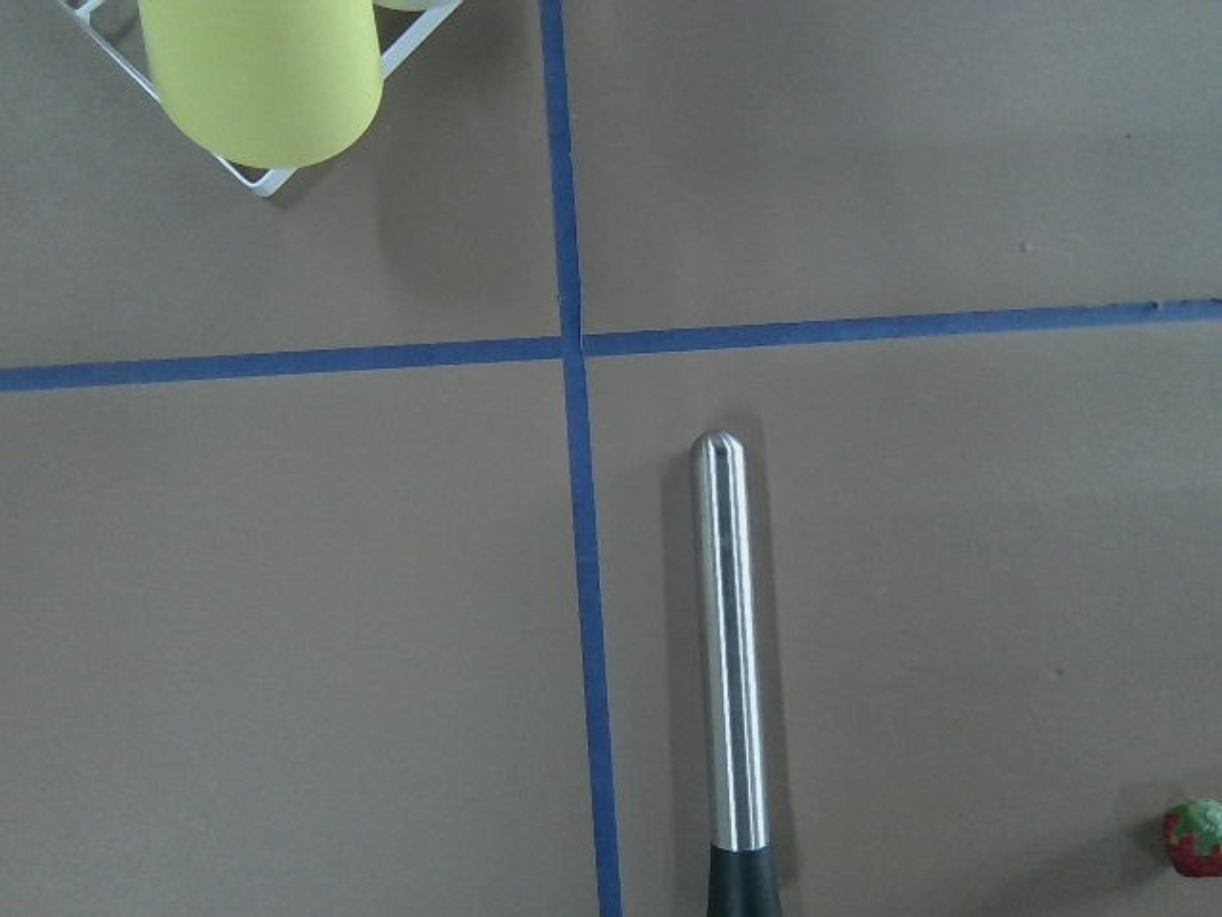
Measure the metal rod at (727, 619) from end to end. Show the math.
True span ≈ 17.4 cm
Edges: (715, 432), (742, 851)
Apparent span = sqrt((742 - 715)^2 + (851 - 432)^2) = 420 px
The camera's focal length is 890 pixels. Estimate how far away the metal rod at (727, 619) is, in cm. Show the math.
Depth = focal length * true span / apparent span = 890 * 17.4 / 420 = 36.9 cm
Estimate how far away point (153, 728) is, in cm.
37.4
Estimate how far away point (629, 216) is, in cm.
38.9
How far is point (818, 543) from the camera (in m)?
0.391
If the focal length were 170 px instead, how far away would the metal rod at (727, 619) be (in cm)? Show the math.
Depth = focal length * true span / apparent span = 170 * 17.4 / 420 = 7.0 cm
